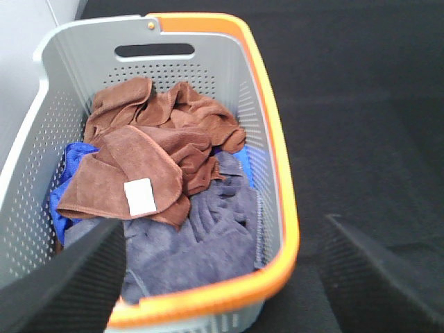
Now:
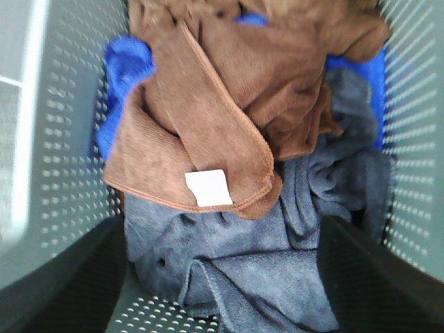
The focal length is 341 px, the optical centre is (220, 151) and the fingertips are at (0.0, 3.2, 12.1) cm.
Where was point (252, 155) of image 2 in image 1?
[169, 175]
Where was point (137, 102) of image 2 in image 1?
[90, 157]
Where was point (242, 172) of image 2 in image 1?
[162, 186]
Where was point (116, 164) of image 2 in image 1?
[70, 193]
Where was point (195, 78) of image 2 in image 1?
[133, 137]
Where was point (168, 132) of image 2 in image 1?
[112, 166]
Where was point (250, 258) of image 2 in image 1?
[169, 258]
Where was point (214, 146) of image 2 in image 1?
[143, 171]
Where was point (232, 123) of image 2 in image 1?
[156, 156]
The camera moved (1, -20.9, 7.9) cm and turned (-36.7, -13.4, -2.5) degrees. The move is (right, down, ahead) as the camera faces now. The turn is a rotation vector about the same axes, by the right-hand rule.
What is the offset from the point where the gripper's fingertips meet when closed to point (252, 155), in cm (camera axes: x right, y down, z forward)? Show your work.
Match in image 1: (169, 175)
Lens distortion: small
Corrected for the turn = (169, 175) rotated by (36.7, 13.4, 2.5) degrees = (255, -69)
Disparity in y = -69 - 155 = -224 px
Pixels from centre = -69 - 151 = -220 px
Depth = (focal length × move down - pixels from centre × move ahead) / disparity = (341 × (-20.9) - (-220) × 7.9) / (-224) = (-7126.9 - (-1738)) / (-224) = -5388.9 / (-224) = 24.1 cm
Right of the camera = (x - centre x) × depth / focal length = (252 - 220) × 24.1 / 341 = 2.3 cm
Down from the camera = (y - centre y) × depth / focal length = (155 - 151) × 24.1 / 341 = 0.3 cm
From the fingertips = (right, down, depth) - fingertips = (2.3, 0.3, 24.1) - (0.0, 3.2, 12.1) = (2.3, -2.9, 12.0) cm
Would closing now pinch that exact spot? no
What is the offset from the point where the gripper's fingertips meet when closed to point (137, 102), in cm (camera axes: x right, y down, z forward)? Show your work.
Match in image 1: (90, 157)
Lens distortion: small
Corrected for the turn = (90, 157) rotated by (36.7, 13.4, 2.5) degrees = (164, -92)
Disparity in y = -92 - 102 = -194 px
Pixels from centre = -92 - 151 = -243 px
Depth = (focal length × move down - pixels from centre × move ahead) / disparity = (341 × (-20.9) - (-243) × 7.9) / (-194) = (-7126.9 - (-1919.7)) / (-194) = -5207.2 / (-194) = 26.8 cm
Right of the camera = (x - centre x) × depth / focal length = (137 - 220) × 26.8 / 341 = -6.5 cm
Down from the camera = (y - centre y) × depth / focal length = (102 - 151) × 26.8 / 341 = -3.9 cm
From the fingertips = (right, down, depth) - fingertips = (-6.5, -3.9, 26.8) - (0.0, 3.2, 12.1) = (-6.5, -7.1, 14.7) cm
Would closing now pinch that exact spot? no
